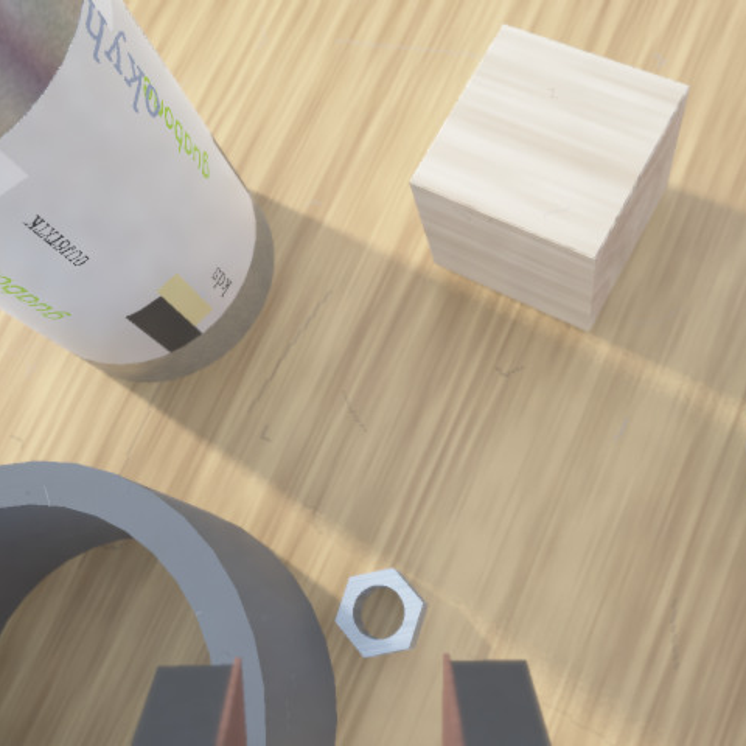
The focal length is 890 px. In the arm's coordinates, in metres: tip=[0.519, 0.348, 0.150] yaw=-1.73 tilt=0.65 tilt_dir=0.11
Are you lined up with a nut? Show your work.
Nut: at (356, 600)
Where the gripper would land if lowered vertically: (445, 696)
Gap right in the picture ≈ -0.016 m
Gap up in the picture ≈ 0.019 m
Picture right, in the arm's axes = (cos(yaw), sin(yaw)) = (cos(-1.73), sin(-1.73)) = (-0.159, -0.987)
Picture up, in the arm's axes = (-sin(yaw), cos(yaw)) = (0.987, -0.159)
Move = gap right × picture right + gap up × picture up = -0.016 × (-0.159, -0.987) + 0.019 × (0.987, -0.159) = (0.021, 0.013) m
New position = tip + move = (0.519, 0.348) + (0.021, 0.013) = (0.540, 0.361) m
Distance to move = √(0.021² + 0.013²) = 0.025 m
Lined up (within 0.02 m)? 0.025 ≥ 0.02, so no
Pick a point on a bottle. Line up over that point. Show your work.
Bottle: at (59, 179)
Where the gripper would land if lowered vertically: (445, 696)
Gap right in the picture ≈ -0.047 m
Gap up in the picture ≈ 0.080 m
Picture right, in the arm's axes = (cos(yaw), sin(yaw)) = (cos(-1.73), sin(-1.73)) = (-0.159, -0.987)
Picture up, in the arm's axes = (-sin(yaw), cos(yaw)) = (0.987, -0.159)
Move = gap right × picture right + gap up × picture up = -0.047 × (-0.159, -0.987) + 0.080 × (0.987, -0.159) = (0.086, 0.034) m
New position = tip + move = (0.519, 0.348) + (0.086, 0.034) = (0.605, 0.382) m
Distance to move = √(0.086² + 0.034²) = 0.092 m
Lined up already (within 0.02 m)? 0.092 ≥ 0.02, so no
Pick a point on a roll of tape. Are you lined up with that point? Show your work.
Roll of tape: at (20, 536)
Where the gripper would land if lowered vertically: (445, 696)
Gap right in the picture ≈ -0.082 m
Gap up in the picture ≈ 0.032 m
Picture right, in the arm's axes = (cos(yaw), sin(yaw)) = (cos(-1.73), sin(-1.73)) = (-0.159, -0.987)
Picture up, in the arm's axes = (-sin(yaw), cos(yaw)) = (0.987, -0.159)
Move = gap right × picture right + gap up × picture up = -0.082 × (-0.159, -0.987) + 0.032 × (0.987, -0.159) = (0.045, 0.076) m
New position = tip + move = (0.519, 0.348) + (0.045, 0.076) = (0.564, 0.424) m
Distance to move = √(0.045² + 0.076²) = 0.088 m
Lined up (within 0.02 m)? 0.088 ≥ 0.02, so no
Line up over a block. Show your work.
Block: at (547, 173)
Where the gripper would land if lowered vertically: (445, 696)
Gap right in the picture ≈ 0.029 m
Gap up in the picture ≈ 0.094 m
Picture right, in the arm's axes = (cos(yaw), sin(yaw)) = (cos(-1.73), sin(-1.73)) = (-0.159, -0.987)
Picture up, in the arm's axes = (-sin(yaw), cos(yaw)) = (0.987, -0.159)
Move = gap right × picture right + gap up × picture up = 0.029 × (-0.159, -0.987) + 0.094 × (0.987, -0.159) = (0.088, -0.044) m
New position = tip + move = (0.519, 0.348) + (0.088, -0.044) = (0.607, 0.304) m
Distance to move = √(0.088² + (-0.044)²) = 0.098 m
Lined up already (within 0.02 m)? 0.098 ≥ 0.02, so no
